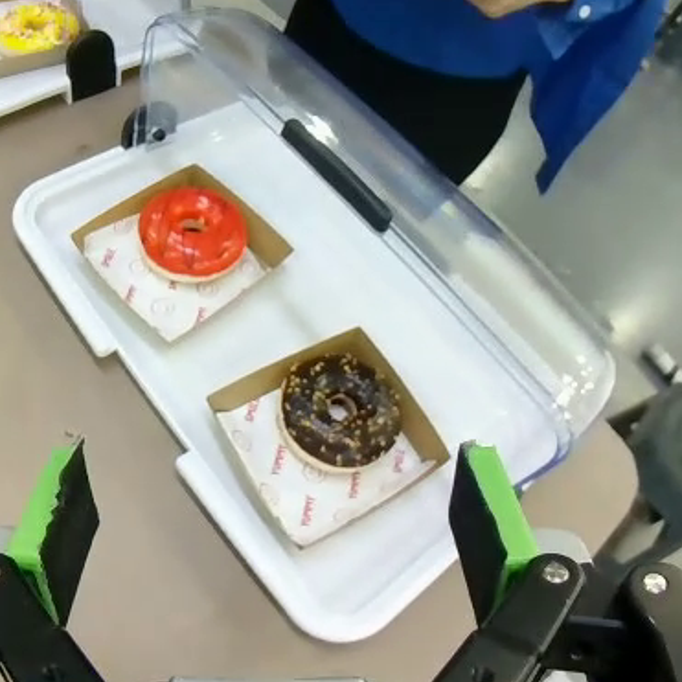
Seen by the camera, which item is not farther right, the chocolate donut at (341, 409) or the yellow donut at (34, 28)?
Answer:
The yellow donut
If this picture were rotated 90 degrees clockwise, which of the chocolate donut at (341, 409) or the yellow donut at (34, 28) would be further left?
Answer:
The chocolate donut
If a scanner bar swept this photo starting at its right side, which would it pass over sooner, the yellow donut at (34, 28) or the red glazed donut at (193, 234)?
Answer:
The red glazed donut
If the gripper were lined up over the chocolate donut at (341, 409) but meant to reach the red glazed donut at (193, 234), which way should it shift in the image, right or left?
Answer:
Left
